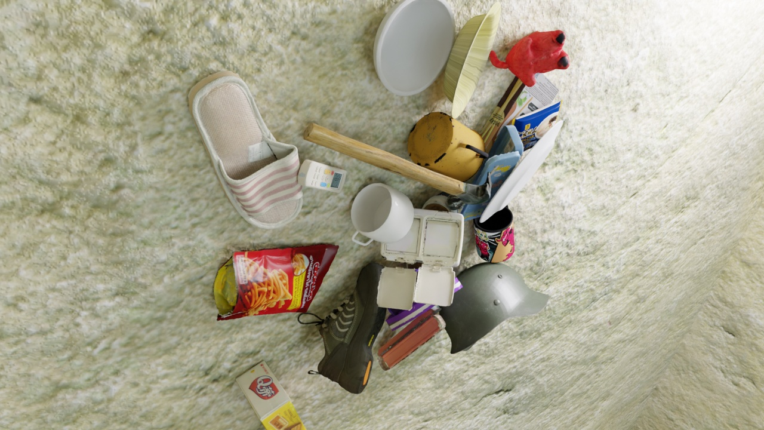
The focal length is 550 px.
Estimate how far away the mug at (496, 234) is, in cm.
117.9
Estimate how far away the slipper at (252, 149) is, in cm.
75.6
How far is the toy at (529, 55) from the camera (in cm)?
96.0
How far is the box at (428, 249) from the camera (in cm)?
94.9
